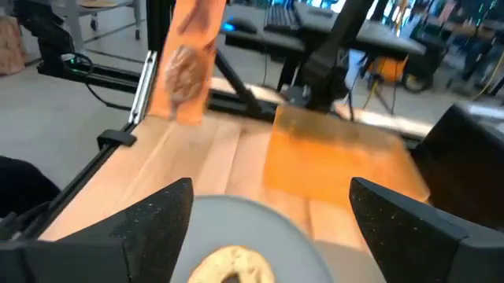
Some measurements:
Q1. Compute the displacement from the fingertips to the bagel located at [232, 268] in the end-effector frame. I need it in meters.
A1. Left: 0.030 meters, then down: 0.173 meters, then forward: 0.119 meters

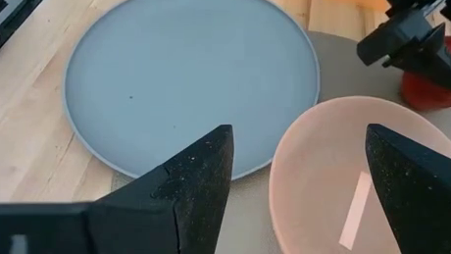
Q2. Compute the displacement from the fingertips to the pale spoon located at [357, 202] in the end-effector frame. I need it in meters.
A2. Right: 0.068 meters, then down: 0.153 meters, then forward: 0.141 meters

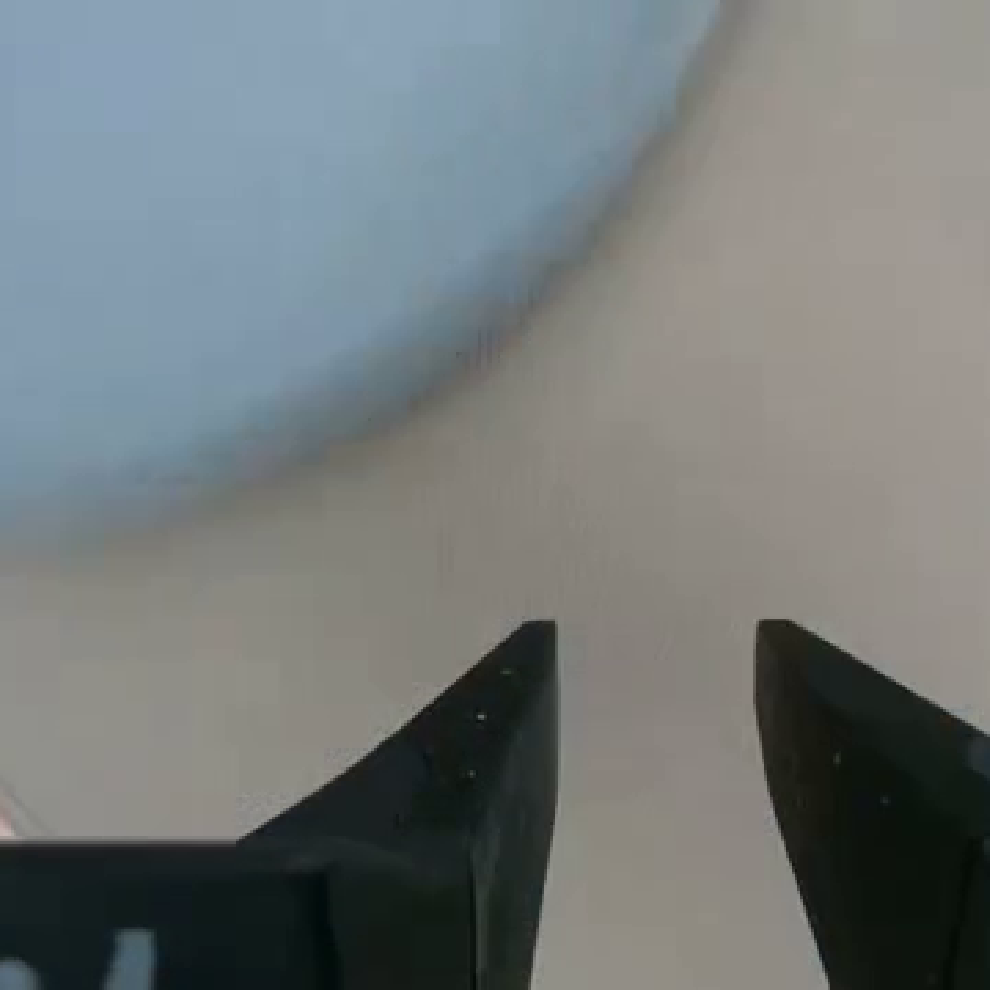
Q3. Compute the displacement from the fingertips to the plate located at [122, 224] in the end-effector frame. I need it in meters.
A3. Left: 0.080 meters, then up: 0.048 meters, then forward: 0.045 meters

